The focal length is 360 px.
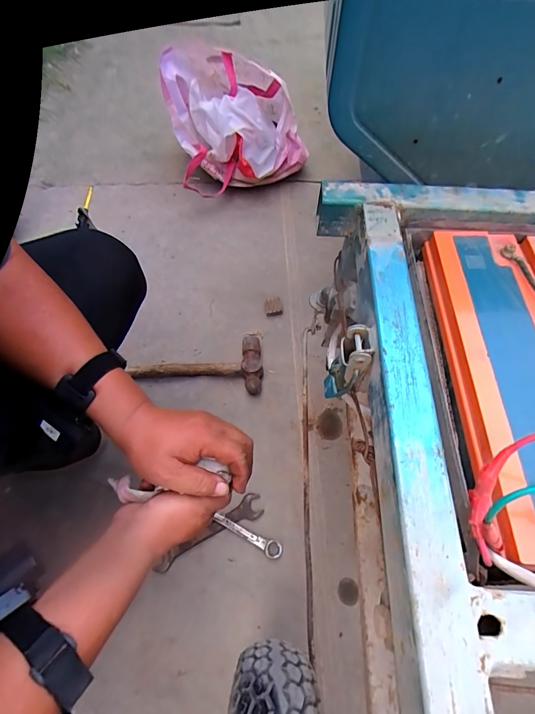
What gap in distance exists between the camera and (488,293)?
11.40 inches

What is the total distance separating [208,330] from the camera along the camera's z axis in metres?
0.799

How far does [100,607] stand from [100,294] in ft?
1.197

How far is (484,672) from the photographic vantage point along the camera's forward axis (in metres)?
0.157

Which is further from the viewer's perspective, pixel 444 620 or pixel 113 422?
pixel 113 422

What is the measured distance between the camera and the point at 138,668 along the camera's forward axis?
51.6cm

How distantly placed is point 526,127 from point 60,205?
1.063 meters

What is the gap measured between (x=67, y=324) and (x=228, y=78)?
86.6cm

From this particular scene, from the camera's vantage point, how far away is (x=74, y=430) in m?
0.370

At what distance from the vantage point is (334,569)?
1.930 ft

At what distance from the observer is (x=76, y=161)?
1.073 metres

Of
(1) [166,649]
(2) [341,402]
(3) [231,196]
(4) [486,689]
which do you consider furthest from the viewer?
(3) [231,196]

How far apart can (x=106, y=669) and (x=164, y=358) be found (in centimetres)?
51.4

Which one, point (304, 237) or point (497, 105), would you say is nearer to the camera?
point (497, 105)

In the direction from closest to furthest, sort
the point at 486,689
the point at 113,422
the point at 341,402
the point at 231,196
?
the point at 486,689 → the point at 113,422 → the point at 341,402 → the point at 231,196

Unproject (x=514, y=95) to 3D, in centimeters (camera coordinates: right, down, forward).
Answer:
(19.6, -20.8, 28.6)

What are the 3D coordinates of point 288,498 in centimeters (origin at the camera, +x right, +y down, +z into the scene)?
(3.6, 25.1, 63.7)

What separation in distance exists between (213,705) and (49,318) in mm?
550

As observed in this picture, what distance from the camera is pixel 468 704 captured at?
0.151 metres

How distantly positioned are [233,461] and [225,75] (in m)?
0.985

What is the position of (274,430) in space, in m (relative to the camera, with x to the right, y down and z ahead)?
(0.013, 0.144, 0.699)

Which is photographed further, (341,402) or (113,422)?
(341,402)

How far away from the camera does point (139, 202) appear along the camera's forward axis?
1.002m
